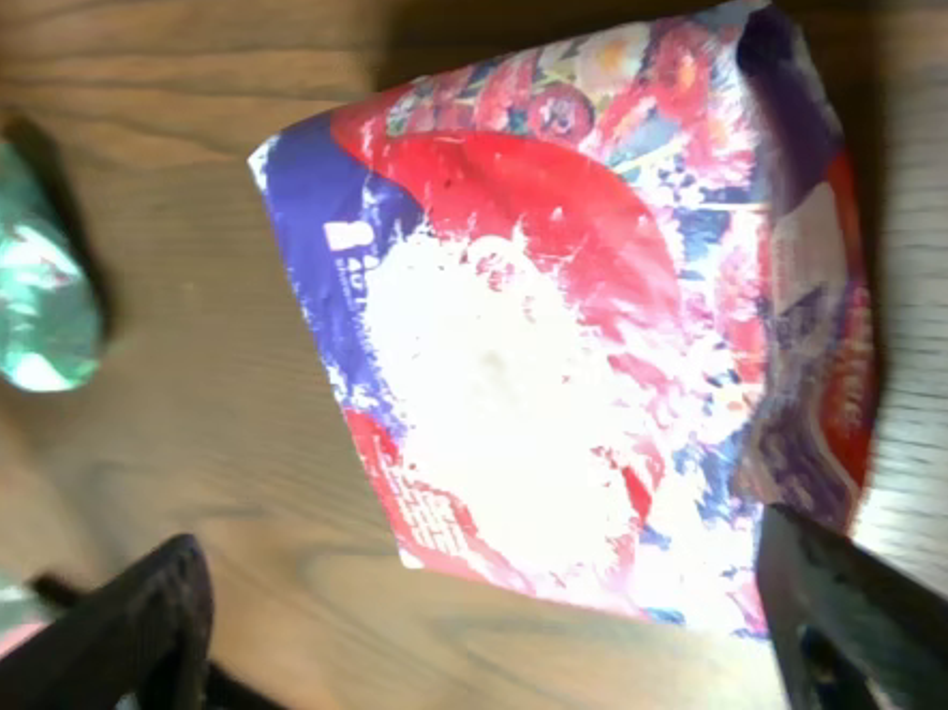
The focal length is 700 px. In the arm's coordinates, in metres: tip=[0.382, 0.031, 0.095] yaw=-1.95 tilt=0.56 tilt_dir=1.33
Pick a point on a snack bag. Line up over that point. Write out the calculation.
Snack bag: pixel (597, 303)
Spot straight below the gripper: (604, 394)
Offset right in the picture ≈ -0.004 m
Offset up in the picture ≈ 0.018 m
Picture right, in the arm's axes = (cos(yaw), sin(yaw)) = (cos(-1.95), sin(-1.95)) = (-0.370, -0.929)
Picture up, in the arm's axes = (-sin(yaw), cos(yaw)) = (0.929, -0.370)
Move = offset right × picture right + offset up × picture up = -0.004 × (-0.370, -0.929) + 0.018 × (0.929, -0.370) = (0.018, -0.003) m
New position = tip + move = (0.382, 0.031) + (0.018, -0.003) = (0.400, 0.028) m
Distance to move = √(0.018² + (-0.003)²) = 0.018 m
Already lined up (within 0.02 m)? 0.018 < 0.02, so yes
